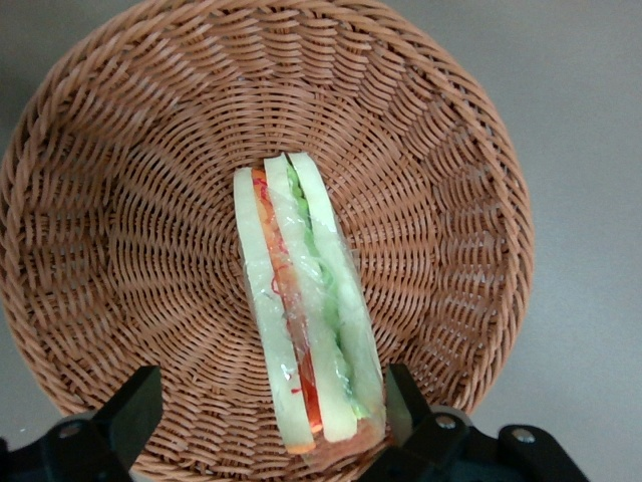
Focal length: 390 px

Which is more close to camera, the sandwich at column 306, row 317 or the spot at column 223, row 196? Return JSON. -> {"value": "sandwich at column 306, row 317"}
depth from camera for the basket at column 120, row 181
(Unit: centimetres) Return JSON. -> {"value_cm": 24.1}
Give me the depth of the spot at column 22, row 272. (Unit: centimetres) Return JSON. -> {"value_cm": 21.6}
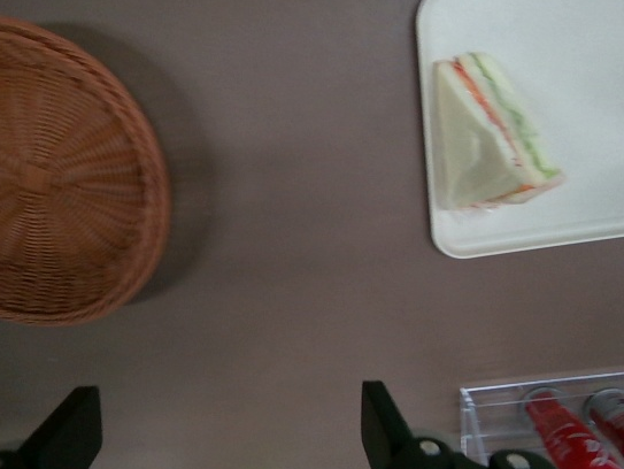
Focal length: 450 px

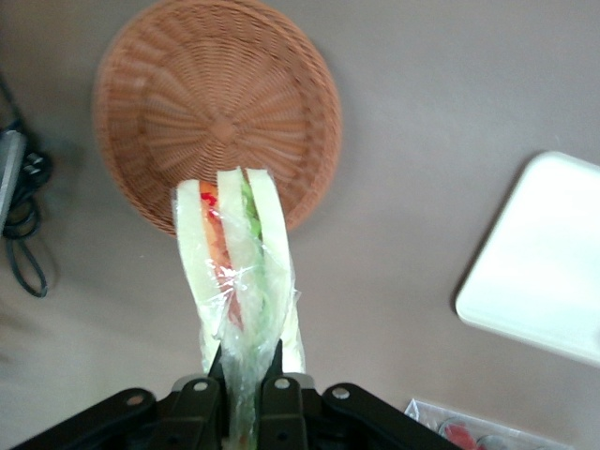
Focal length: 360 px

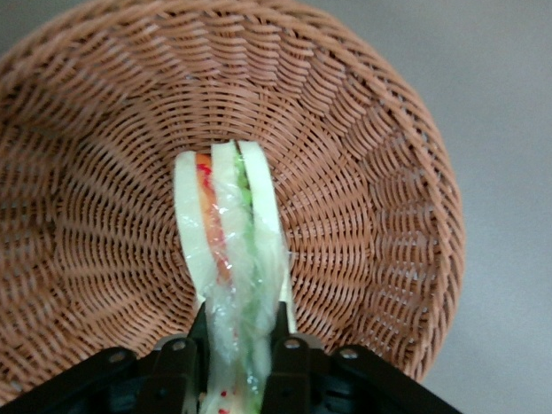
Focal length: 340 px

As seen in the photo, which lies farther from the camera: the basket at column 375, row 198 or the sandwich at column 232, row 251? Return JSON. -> {"value": "basket"}
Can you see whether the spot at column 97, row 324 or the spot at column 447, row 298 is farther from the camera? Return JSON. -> {"value": "spot at column 97, row 324"}
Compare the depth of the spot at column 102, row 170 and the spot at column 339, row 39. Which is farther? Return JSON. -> {"value": "spot at column 102, row 170"}
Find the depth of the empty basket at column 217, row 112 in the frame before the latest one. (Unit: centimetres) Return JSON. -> {"value_cm": 46.3}
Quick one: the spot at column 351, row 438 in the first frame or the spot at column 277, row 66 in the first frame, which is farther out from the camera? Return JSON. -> {"value": "spot at column 277, row 66 in the first frame"}
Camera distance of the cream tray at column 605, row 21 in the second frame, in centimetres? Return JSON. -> {"value_cm": 40.8}
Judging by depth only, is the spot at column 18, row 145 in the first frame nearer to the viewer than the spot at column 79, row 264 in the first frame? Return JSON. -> {"value": true}
